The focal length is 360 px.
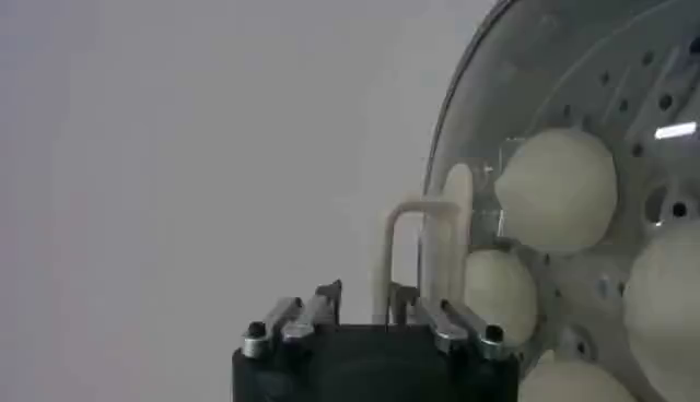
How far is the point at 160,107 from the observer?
0.471 meters

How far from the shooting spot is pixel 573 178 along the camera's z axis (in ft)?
0.646

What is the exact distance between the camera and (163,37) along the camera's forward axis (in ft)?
1.535

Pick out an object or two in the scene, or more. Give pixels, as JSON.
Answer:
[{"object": "glass cover", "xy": [514, 99]}]

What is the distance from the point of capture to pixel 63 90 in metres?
0.466

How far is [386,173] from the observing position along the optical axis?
49.4 centimetres

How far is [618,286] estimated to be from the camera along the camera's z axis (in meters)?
0.196

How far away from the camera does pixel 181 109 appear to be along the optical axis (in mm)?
473

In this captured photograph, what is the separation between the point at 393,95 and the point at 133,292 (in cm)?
44.5

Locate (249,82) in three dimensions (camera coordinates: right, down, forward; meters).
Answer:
(-0.130, -0.158, 0.477)

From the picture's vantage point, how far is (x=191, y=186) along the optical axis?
481mm

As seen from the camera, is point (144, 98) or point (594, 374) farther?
point (144, 98)

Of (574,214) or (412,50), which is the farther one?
(412,50)

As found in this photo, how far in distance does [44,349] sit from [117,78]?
0.378 m

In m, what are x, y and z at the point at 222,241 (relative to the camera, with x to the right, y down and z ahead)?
(-0.171, 0.055, 0.492)

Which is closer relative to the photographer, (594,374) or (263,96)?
(594,374)

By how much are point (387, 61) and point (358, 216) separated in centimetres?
21.5

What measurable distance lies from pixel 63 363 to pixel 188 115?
0.378 meters
